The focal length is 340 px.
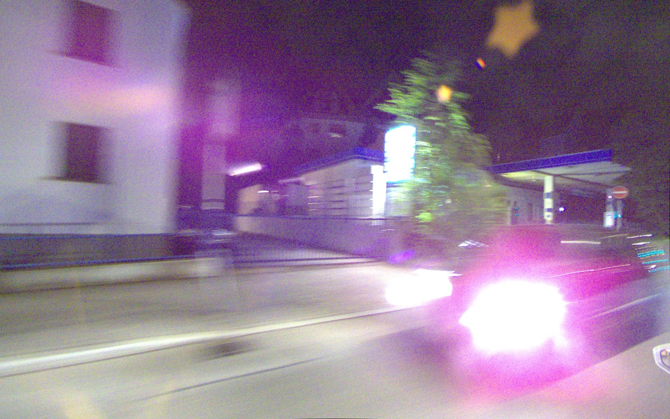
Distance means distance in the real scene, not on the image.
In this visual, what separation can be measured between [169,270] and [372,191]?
24.9 ft

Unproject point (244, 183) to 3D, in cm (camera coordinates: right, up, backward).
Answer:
(-734, 215, -2715)

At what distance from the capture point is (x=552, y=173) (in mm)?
30388

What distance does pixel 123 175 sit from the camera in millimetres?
9296

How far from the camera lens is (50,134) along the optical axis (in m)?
8.55

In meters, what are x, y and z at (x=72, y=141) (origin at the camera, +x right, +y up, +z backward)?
(-6.94, 1.77, -9.00)

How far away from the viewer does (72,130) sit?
29.7 ft

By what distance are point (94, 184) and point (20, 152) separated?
63.6 inches

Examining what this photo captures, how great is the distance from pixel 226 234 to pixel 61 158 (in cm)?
450

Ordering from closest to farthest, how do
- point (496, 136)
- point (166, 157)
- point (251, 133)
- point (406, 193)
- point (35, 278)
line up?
point (35, 278), point (166, 157), point (406, 193), point (251, 133), point (496, 136)

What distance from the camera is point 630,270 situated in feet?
13.5

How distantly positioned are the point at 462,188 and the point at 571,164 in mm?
21722

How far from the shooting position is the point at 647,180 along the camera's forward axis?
20467 mm

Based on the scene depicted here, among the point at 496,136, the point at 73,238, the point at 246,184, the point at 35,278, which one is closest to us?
the point at 35,278

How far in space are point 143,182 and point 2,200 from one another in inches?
116

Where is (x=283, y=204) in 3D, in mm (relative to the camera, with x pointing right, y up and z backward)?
(-3374, 450, -21267)

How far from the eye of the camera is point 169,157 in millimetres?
9865

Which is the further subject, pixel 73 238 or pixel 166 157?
pixel 166 157

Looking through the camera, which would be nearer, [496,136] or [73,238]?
[73,238]

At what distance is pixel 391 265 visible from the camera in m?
9.39

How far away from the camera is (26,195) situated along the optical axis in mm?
8313

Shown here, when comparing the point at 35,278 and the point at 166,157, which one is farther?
the point at 166,157

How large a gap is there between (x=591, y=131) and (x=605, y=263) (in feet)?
159
